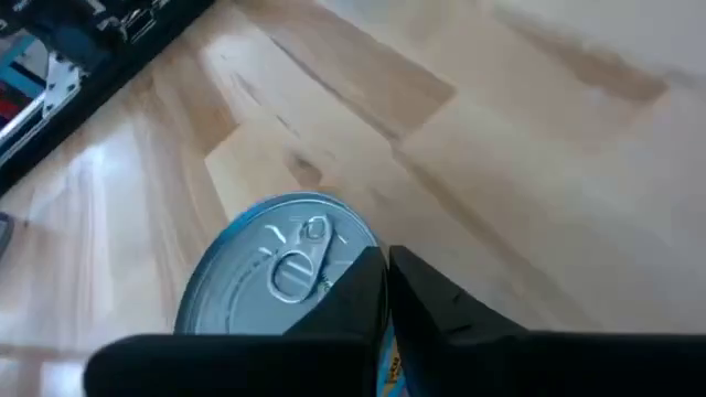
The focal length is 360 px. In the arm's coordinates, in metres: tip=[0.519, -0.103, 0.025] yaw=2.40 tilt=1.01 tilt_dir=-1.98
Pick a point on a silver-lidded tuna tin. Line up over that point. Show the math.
Silver-lidded tuna tin: at (273, 264)
Where the gripper would land: (421, 293)
Error right in the image ≈ -0.048 m
Error up in the image ≈ 0.011 m
Image right, in the arm's axes = (cos(yaw), sin(yaw)) = (cos(2.40), sin(2.40)) = (-0.737, 0.675)
Image up, in the arm's axes = (-sin(yaw), cos(yaw)) = (-0.675, -0.737)
Move = error right × image right + error up × image up = -0.048 × (-0.737, 0.675) + 0.011 × (-0.675, -0.737) = (0.028, -0.041) m
Goal = tip + move = (0.519, -0.103) + (0.028, -0.041) = (0.547, -0.144) m
Distance to move = √(0.028² + (-0.041)²) = 0.050 m
Lined up before the move (within 0.02 m)? 0.050 ≥ 0.02, so no
